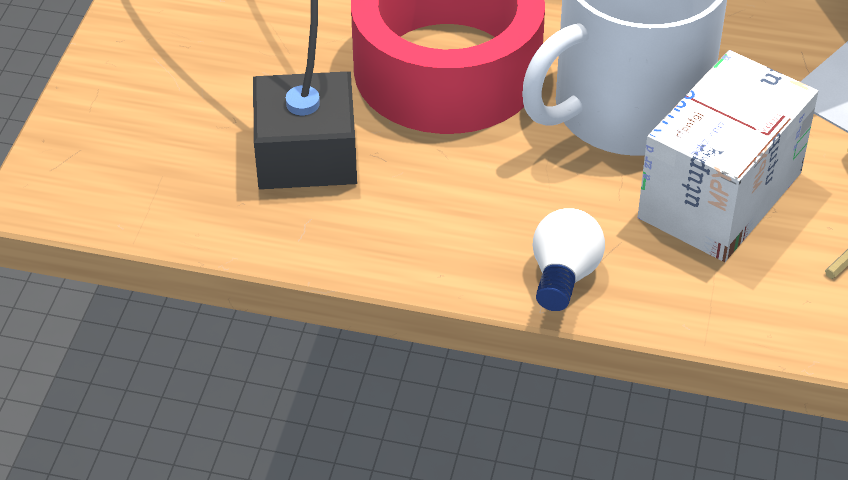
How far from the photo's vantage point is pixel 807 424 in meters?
1.888

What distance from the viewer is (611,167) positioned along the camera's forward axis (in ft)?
3.202

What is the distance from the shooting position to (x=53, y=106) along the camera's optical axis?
101.0cm

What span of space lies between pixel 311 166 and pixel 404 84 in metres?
0.069

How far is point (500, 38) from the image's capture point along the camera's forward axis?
0.974 metres

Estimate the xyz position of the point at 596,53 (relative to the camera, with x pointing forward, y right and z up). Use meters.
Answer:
(0.940, 0.089, 0.096)

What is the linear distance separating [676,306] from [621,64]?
0.420 feet

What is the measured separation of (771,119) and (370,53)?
0.216 metres

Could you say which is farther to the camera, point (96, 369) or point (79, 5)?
point (79, 5)

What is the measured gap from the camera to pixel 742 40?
1.044m

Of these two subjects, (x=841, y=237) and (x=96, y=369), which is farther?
(x=96, y=369)

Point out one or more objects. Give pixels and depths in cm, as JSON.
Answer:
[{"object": "mug", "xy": [623, 66], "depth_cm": 93.7}]

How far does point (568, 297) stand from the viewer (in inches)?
35.04

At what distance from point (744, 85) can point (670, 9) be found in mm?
94

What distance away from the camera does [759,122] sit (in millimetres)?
911

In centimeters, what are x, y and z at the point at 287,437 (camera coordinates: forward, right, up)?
(188.0, -14.0, -20.3)

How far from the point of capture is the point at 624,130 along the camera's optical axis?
969mm

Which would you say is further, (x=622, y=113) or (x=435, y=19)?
(x=435, y=19)
